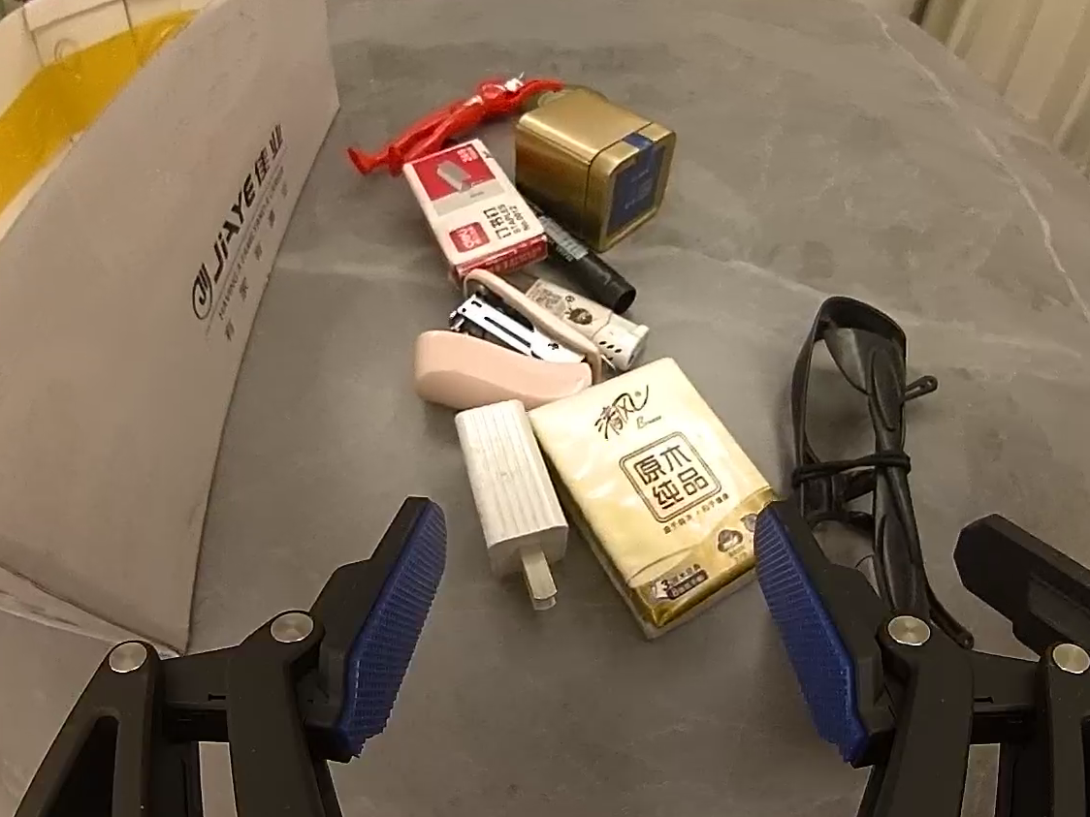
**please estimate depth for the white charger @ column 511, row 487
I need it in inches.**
Looks like 6.1in.

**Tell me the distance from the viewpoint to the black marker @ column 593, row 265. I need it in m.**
Its depth is about 0.238m.

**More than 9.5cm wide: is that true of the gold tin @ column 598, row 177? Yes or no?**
No.

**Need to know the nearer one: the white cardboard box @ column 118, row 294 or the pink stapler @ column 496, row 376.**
The nearer one is the white cardboard box.

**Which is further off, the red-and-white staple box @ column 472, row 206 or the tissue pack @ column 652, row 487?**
Looks like the red-and-white staple box.

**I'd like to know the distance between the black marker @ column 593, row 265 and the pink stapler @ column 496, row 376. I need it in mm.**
That's roughly 69mm.

